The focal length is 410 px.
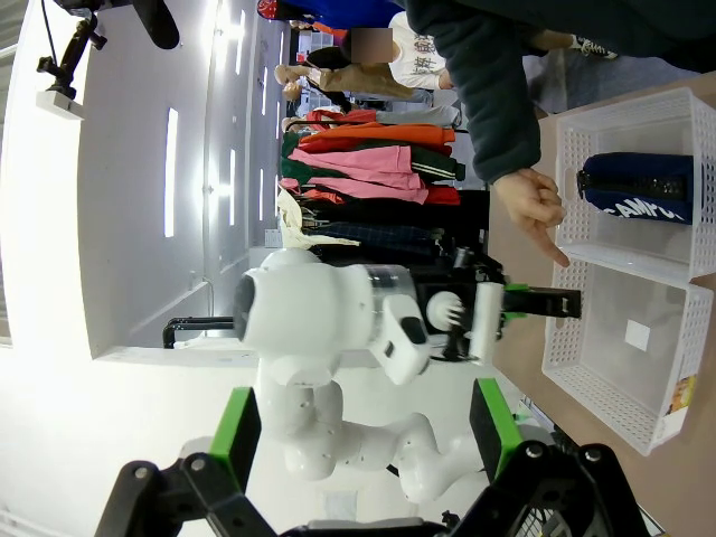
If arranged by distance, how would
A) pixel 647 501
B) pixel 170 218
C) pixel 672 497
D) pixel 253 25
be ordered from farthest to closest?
pixel 253 25 > pixel 170 218 > pixel 647 501 > pixel 672 497

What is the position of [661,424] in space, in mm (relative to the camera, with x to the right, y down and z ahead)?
(355, 175, 359)

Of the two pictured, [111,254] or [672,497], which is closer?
[672,497]

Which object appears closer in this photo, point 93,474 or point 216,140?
point 93,474

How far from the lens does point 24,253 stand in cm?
169.9

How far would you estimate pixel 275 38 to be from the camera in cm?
646.8

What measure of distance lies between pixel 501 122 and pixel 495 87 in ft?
0.15

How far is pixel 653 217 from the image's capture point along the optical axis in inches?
16.74

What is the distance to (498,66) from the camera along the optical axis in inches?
16.99

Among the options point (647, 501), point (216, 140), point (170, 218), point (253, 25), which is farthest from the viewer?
point (253, 25)

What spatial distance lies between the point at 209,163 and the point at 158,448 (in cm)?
314.0

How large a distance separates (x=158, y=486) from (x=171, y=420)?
220.5cm

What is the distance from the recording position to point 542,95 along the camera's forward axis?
2.00 m

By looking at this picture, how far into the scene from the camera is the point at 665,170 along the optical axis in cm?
36.1

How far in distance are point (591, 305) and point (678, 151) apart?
302 mm

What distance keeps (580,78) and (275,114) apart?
19.035 ft

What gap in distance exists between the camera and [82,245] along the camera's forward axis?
5.883 feet

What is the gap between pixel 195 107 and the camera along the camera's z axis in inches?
141.32

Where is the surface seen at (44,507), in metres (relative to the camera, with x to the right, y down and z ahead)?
(-2.337, 1.720, 1.974)

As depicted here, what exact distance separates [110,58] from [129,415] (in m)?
2.06

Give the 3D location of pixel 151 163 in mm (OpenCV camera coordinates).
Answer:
(-1543, -828, 2673)

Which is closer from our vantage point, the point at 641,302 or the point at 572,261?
the point at 641,302

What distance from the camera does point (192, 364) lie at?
193.8 cm
